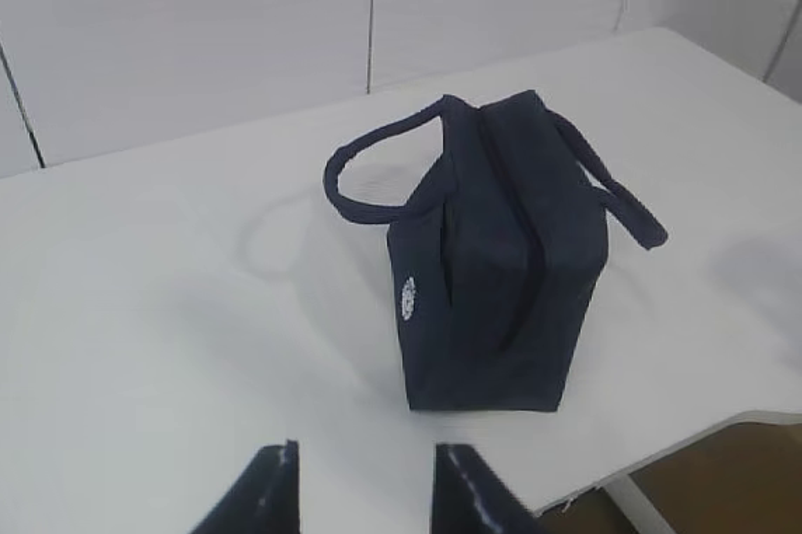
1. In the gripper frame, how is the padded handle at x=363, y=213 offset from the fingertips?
0.3 cm to the right, 4.5 cm down, 41.8 cm forward
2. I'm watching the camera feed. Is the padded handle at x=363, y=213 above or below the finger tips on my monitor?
Above
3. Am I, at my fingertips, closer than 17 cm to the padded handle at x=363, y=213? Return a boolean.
False
